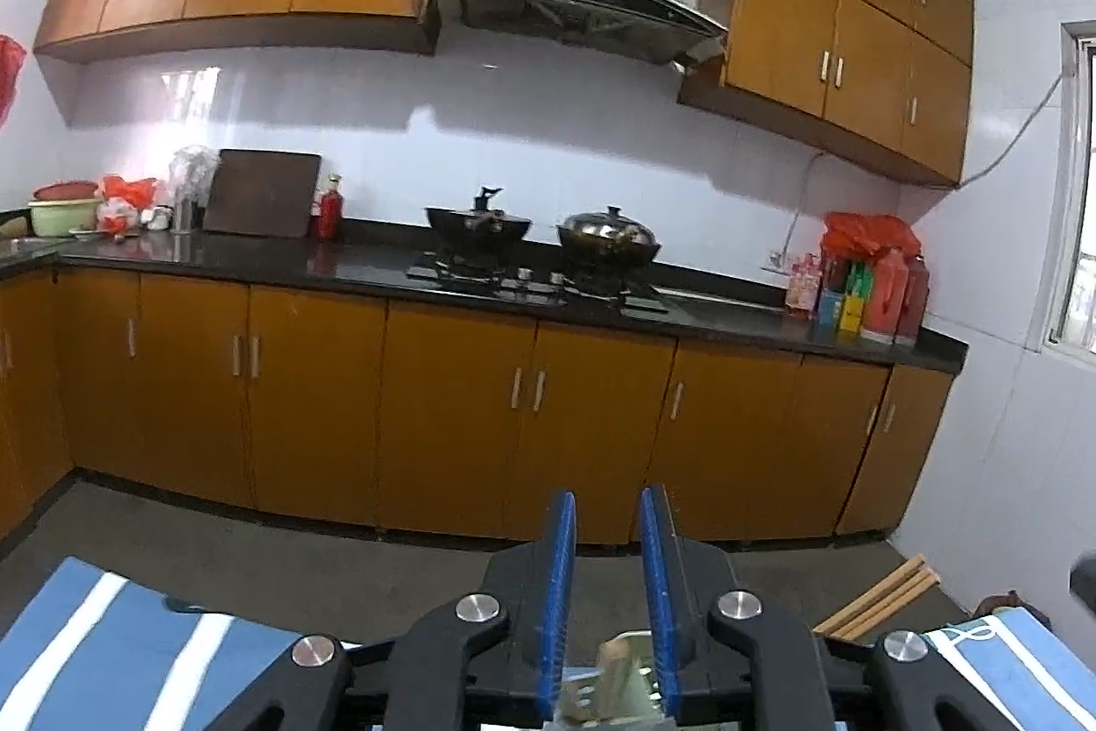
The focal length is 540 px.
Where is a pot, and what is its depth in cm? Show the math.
Location: (607, 238)
Opposite edges: (567, 250), (650, 230)
Size in pixels = √((650 − 567)² + (250 − 230)²) = 85 px
Real size ≈ 24.8 cm
Distance = focal length × real size / size in pixels = 540 × 24.8 / 85 = 157.6 cm
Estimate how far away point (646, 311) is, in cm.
150.0
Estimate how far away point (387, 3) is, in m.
1.152
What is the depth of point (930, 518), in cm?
177.3
